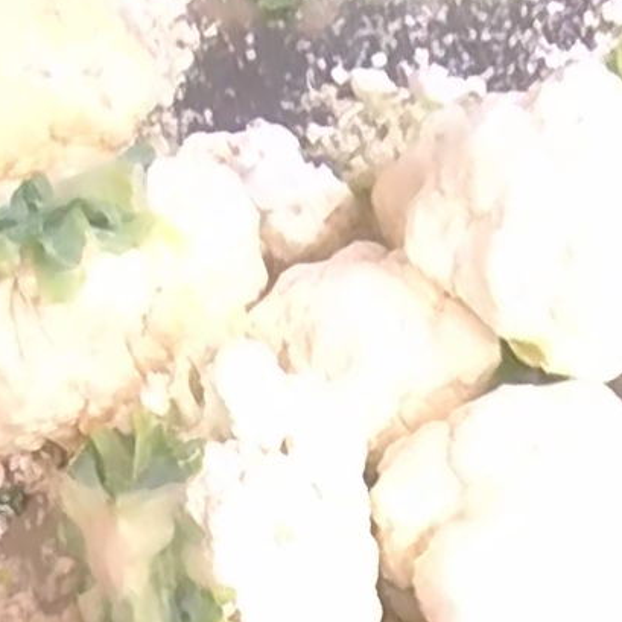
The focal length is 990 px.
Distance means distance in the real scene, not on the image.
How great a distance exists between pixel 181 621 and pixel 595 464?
17.9 cm

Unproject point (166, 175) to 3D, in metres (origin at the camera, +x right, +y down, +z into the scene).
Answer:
(-0.070, -0.065, 0.486)

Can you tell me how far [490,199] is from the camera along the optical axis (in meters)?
0.449

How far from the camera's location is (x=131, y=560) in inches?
14.83

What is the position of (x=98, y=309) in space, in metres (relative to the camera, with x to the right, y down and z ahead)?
(-0.098, -0.001, 0.451)

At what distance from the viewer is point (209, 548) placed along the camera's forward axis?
1.173 ft

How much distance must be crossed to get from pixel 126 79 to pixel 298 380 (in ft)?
0.965

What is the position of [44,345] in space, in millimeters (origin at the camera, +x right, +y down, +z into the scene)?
(-123, 16, 450)

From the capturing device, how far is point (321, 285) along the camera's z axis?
1.618ft

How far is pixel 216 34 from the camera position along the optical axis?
77.2 cm

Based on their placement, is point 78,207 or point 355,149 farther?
point 355,149

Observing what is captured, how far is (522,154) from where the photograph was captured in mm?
449

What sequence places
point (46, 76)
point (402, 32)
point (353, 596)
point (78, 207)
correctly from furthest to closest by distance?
point (402, 32)
point (46, 76)
point (78, 207)
point (353, 596)

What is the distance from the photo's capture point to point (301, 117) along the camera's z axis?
72.0 centimetres

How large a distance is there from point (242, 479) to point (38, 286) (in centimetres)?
14.6

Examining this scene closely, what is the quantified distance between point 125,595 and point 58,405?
0.369ft

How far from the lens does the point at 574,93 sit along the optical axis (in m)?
0.467

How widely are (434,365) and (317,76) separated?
1.108ft

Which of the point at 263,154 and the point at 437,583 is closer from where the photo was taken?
the point at 437,583

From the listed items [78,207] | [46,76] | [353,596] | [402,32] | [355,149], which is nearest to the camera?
[353,596]

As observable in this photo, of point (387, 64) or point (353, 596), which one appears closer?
point (353, 596)

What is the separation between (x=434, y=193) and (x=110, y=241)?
14.9 cm

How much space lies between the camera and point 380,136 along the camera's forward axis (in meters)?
0.704
